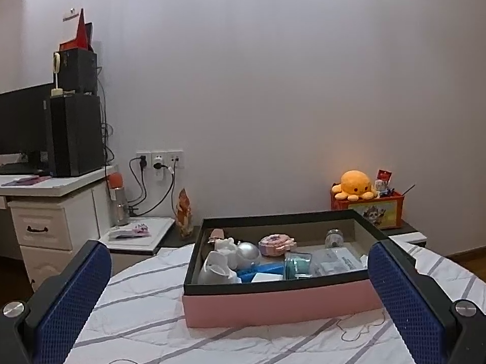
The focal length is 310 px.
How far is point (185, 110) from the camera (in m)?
1.528
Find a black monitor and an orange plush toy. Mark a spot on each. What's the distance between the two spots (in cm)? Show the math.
Black monitor: pixel (17, 126), depth ≈ 140.0 cm
Orange plush toy: pixel (355, 185), depth ≈ 132.8 cm
Difference in the image plane ≈ 175.3 cm
Depth difference = 140.0 - 132.8 = 7.2 cm
Straight-line distance = √(difference in the image plane² + depth difference²) = √(175.3² + 7.2²) = 175.4 cm
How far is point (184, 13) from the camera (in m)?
1.477
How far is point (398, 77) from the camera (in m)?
1.467
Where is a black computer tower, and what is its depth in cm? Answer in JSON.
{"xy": [73, 115], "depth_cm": 124.6}
